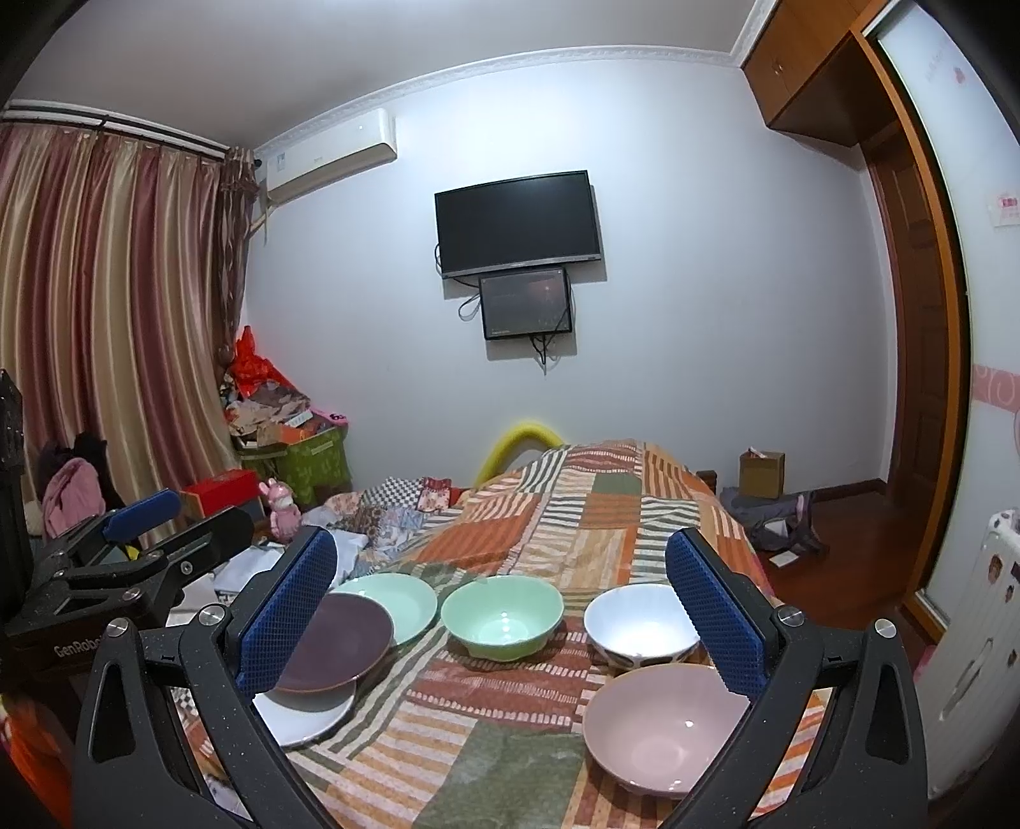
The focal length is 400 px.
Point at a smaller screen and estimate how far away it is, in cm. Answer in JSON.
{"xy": [526, 302], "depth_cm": 166.7}
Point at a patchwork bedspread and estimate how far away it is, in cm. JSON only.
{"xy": [529, 715], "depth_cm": 29.6}
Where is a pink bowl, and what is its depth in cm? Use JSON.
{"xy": [663, 726], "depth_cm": 25.1}
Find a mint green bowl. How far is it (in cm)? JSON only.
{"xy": [502, 615], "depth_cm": 47.4}
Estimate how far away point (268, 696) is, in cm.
31.2
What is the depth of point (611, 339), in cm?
170.0
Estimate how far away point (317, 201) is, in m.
1.838
